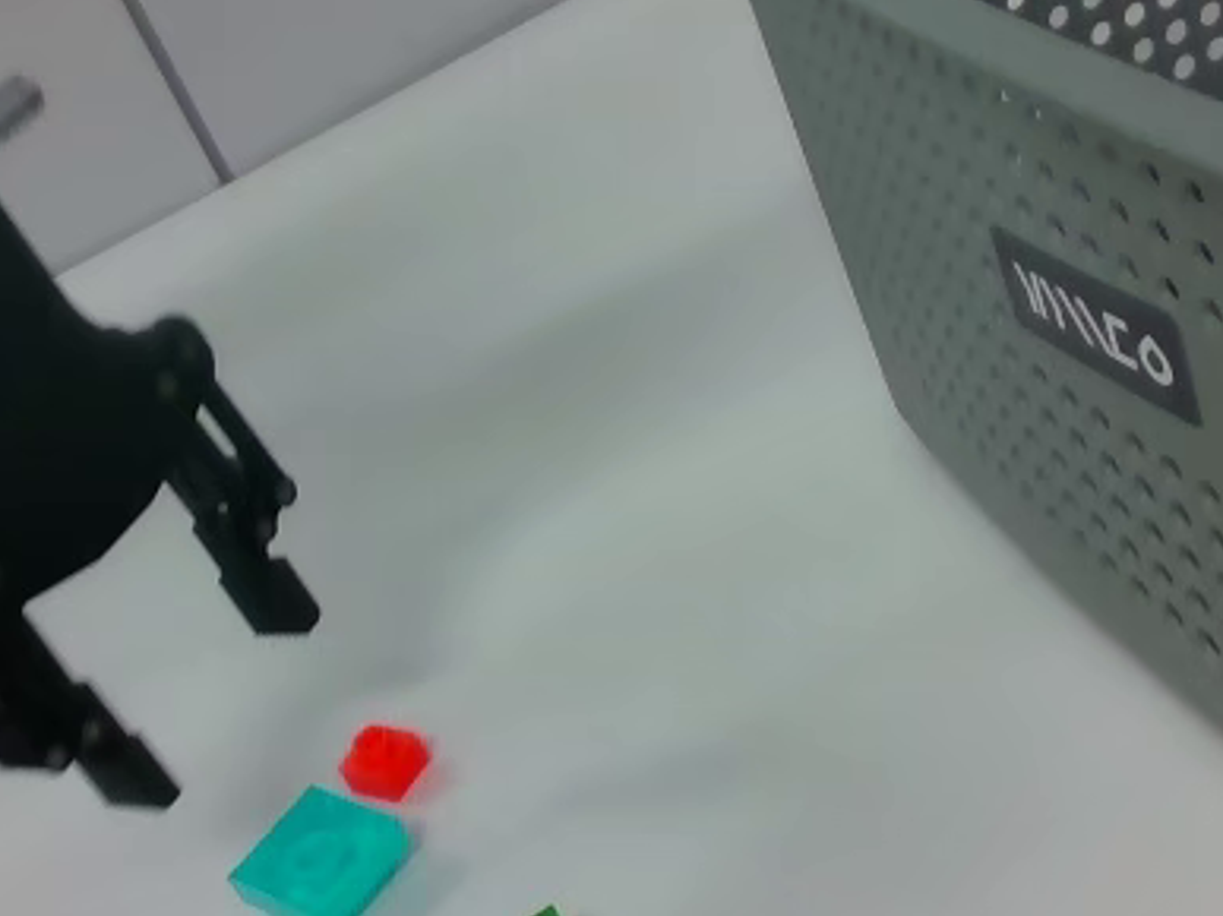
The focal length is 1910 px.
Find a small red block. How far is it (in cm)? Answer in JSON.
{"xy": [387, 759], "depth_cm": 45.5}
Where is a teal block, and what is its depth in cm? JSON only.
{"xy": [320, 863], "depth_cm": 43.5}
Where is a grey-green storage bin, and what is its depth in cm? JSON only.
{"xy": [1110, 251], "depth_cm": 30.0}
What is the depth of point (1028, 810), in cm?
37.8
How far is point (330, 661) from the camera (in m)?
0.51
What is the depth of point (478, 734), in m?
0.47
